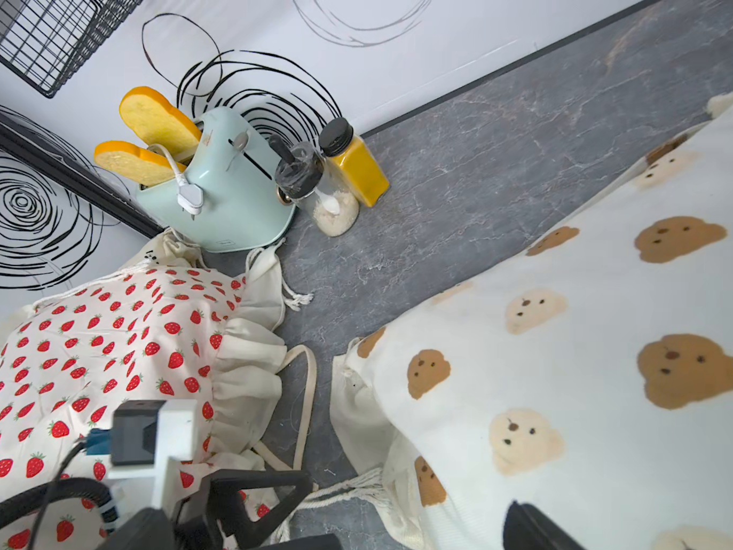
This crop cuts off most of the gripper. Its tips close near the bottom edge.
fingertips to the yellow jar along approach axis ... 0.406 m
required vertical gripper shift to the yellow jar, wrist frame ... Up 0.065 m
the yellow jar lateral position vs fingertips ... Right 0.005 m
